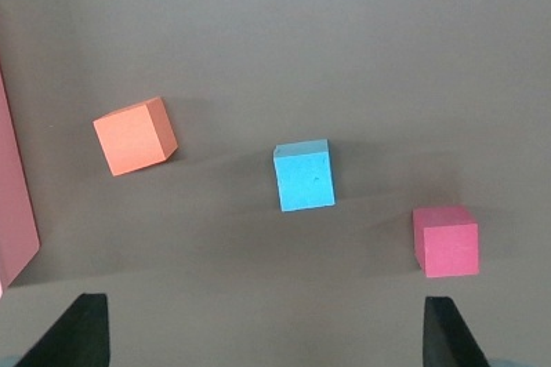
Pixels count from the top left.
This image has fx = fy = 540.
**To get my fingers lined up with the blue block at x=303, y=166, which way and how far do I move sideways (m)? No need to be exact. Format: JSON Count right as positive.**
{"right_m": 0.01}

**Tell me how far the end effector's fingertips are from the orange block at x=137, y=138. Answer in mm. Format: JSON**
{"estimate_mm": 424}

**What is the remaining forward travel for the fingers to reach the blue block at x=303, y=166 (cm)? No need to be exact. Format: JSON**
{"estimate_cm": 39}

